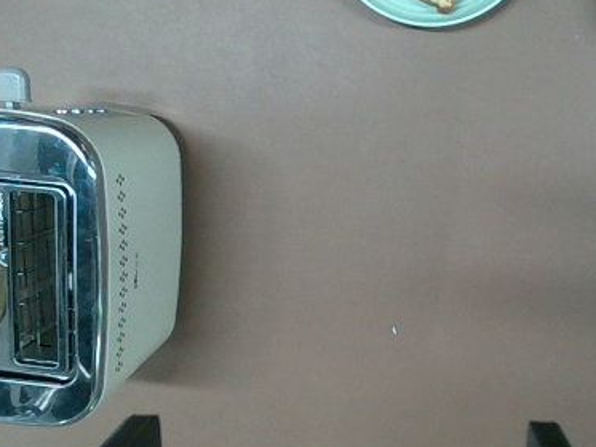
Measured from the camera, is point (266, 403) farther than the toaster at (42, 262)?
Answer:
Yes.
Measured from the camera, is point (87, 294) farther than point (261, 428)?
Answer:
No.
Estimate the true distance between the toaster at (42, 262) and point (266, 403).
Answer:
283 mm.
